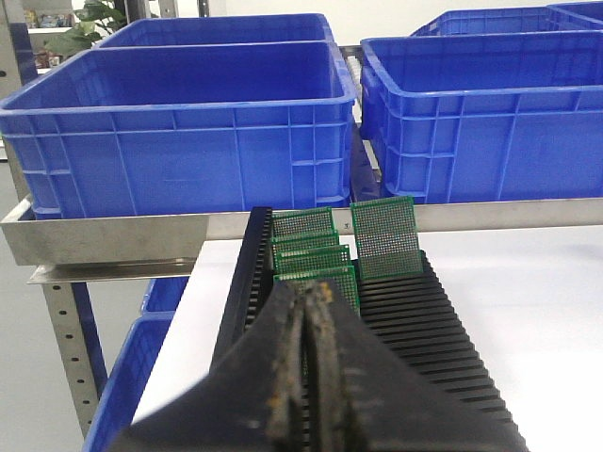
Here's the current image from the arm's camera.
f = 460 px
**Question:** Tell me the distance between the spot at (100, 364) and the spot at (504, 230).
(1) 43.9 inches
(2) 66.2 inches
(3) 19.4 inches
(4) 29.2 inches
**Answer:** 4

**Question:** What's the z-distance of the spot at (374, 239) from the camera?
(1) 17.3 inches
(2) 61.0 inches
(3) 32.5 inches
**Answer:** 1

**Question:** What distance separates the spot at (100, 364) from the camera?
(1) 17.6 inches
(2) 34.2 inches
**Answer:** 2

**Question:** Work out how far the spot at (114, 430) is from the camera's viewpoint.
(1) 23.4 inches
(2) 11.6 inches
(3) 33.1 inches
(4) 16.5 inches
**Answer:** 3

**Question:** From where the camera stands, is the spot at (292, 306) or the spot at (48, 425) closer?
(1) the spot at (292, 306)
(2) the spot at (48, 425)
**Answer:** 1

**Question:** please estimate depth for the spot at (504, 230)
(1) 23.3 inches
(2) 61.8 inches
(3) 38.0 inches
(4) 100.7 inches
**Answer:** 1

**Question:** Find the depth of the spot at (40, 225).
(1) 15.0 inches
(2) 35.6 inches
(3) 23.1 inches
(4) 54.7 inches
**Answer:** 3

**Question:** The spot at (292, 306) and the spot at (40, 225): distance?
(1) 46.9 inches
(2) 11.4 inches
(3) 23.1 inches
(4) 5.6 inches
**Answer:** 3

